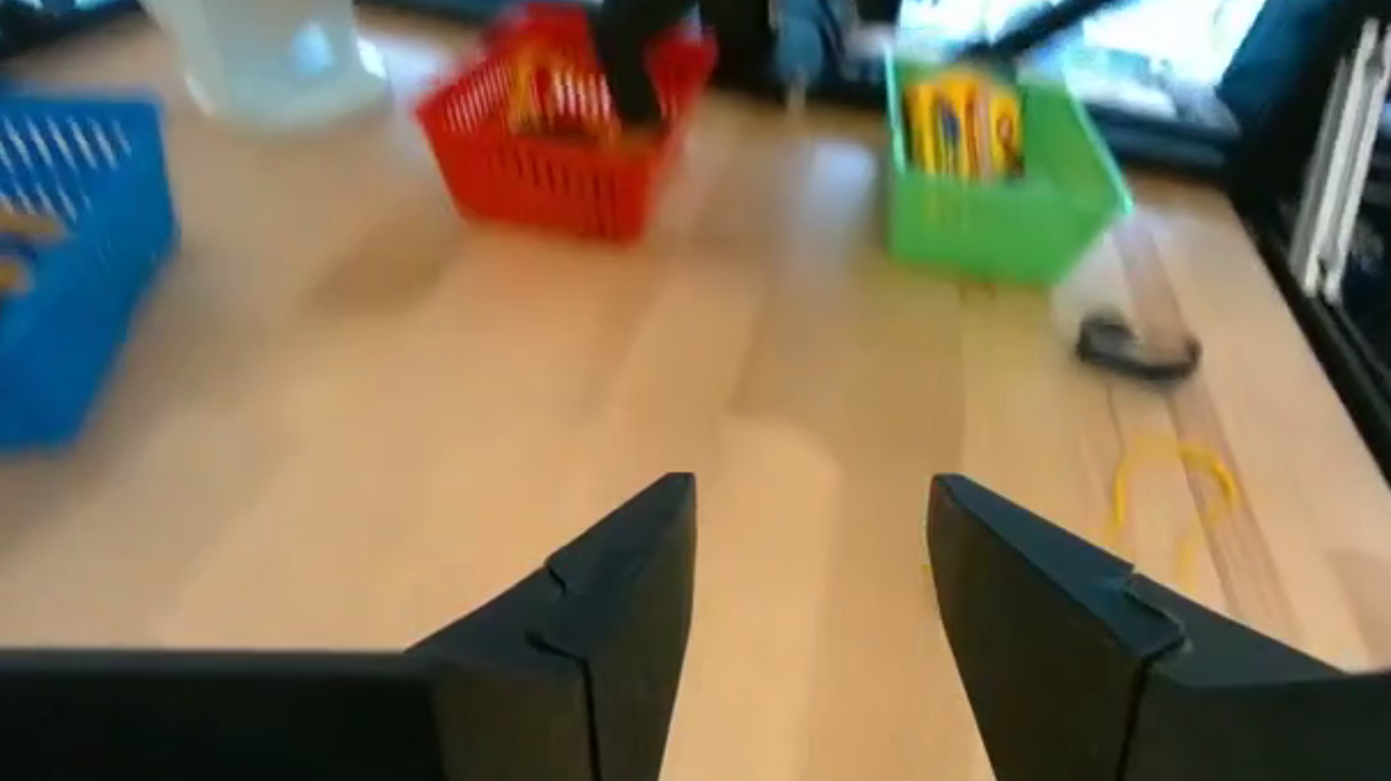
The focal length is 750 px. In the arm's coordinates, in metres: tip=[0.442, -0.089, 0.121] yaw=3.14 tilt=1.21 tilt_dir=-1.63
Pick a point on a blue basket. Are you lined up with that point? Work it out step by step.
Blue basket: at (81, 160)
Going straight down, the gripper lands: below the picture
Error right in the picture ≈ -0.269 m
Error up in the picture ≈ 0.216 m
Picture right, in the arm's axes = (cos(yaw), sin(yaw)) = (cos(3.14), sin(3.14)) = (-1.000, 0.002)
Picture up, in the arm's axes = (-sin(yaw), cos(yaw)) = (-0.002, -1.000)
Move = error right × picture right + error up × picture up = -0.269 × (-1.000, 0.002) + 0.216 × (-0.002, -1.000) = (0.269, -0.217) m
Target = tip + move = (0.442, -0.089) + (0.269, -0.217) = (0.711, -0.306) m
Distance to move = √(0.269² + (-0.217)²) = 0.346 m
Lined up (within 0.02 m)? 0.346 ≥ 0.02, so no
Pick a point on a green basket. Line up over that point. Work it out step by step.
Green basket: at (1002, 231)
Going straight down, the gripper lands: below the picture
Error right in the picture ≈ 0.131 m
Error up in the picture ≈ 0.250 m
Picture right, in the arm's axes = (cos(yaw), sin(yaw)) = (cos(3.14), sin(3.14)) = (-1.000, 0.002)
Picture up, in the arm's axes = (-sin(yaw), cos(yaw)) = (-0.002, -1.000)
Move = error right × picture right + error up × picture up = 0.131 × (-1.000, 0.002) + 0.250 × (-0.002, -1.000) = (-0.132, -0.250) m
Target = tip + move = (0.442, -0.089) + (-0.132, -0.250) = (0.310, -0.339) m
Distance to move = √((-0.132)² + (-0.250)²) = 0.283 m
Lined up before moving (within 0.02 m)? 0.283 ≥ 0.02, so no
